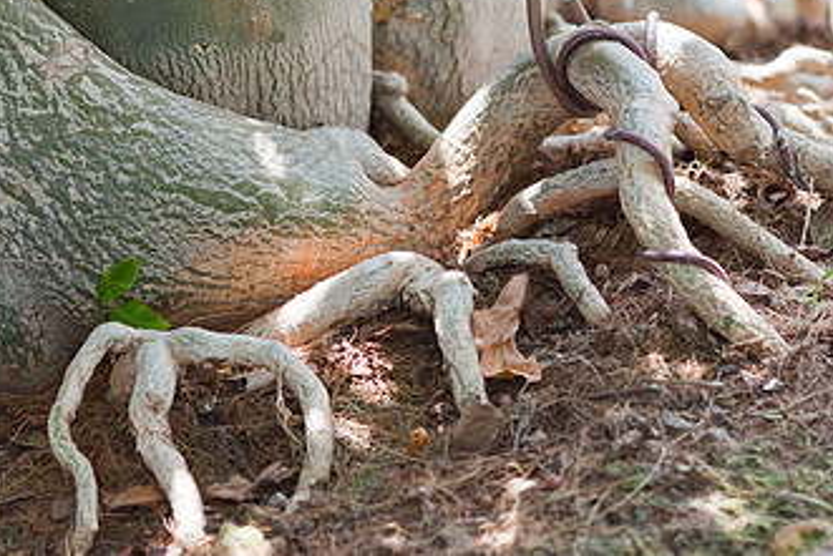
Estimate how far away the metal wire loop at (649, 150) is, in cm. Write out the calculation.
Endpoints: (607, 129), (675, 193)
Actual size ≈ 19.6 cm
Size in pixels = √((675 − 607)² + (193 − 129)²) = 93 px
Focal length ≈ 1170 px
Distance from the camera = focal length × actual size / size in pixels = 1170 × 19.6 / 93 = 246.6 cm
